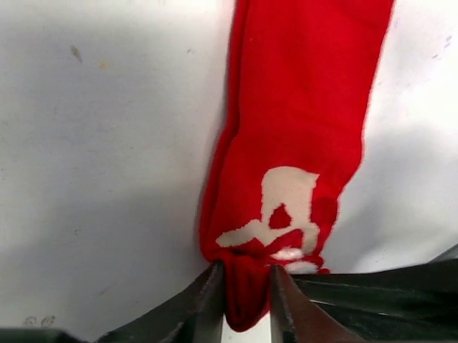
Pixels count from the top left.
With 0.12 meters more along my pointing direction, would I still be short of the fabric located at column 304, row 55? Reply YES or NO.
NO
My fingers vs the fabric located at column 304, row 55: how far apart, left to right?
Looks like 2.2 centimeters right.
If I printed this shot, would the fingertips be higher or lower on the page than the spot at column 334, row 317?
In the shot, the fingertips appear higher than the spot at column 334, row 317.
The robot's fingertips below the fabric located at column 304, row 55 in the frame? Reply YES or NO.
YES.
